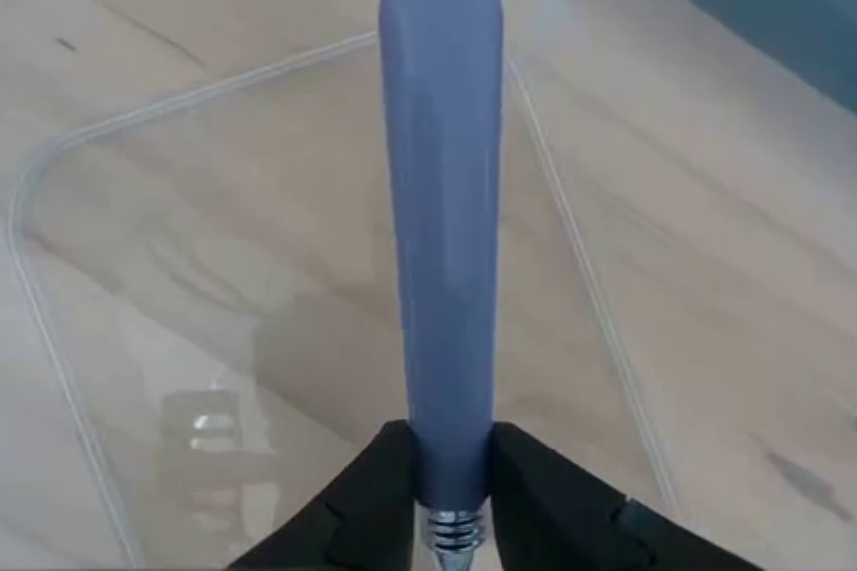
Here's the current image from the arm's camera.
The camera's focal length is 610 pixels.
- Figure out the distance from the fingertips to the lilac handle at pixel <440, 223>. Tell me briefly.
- My estimate: 1.7 inches.
